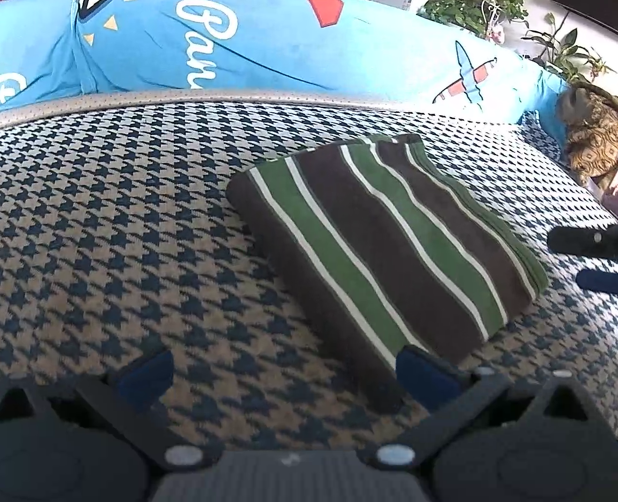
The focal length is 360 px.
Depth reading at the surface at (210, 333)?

19.9 centimeters

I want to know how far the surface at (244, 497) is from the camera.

4.6 centimeters

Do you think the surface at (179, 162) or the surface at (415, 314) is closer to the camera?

the surface at (415, 314)

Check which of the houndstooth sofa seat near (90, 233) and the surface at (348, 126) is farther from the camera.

the surface at (348, 126)

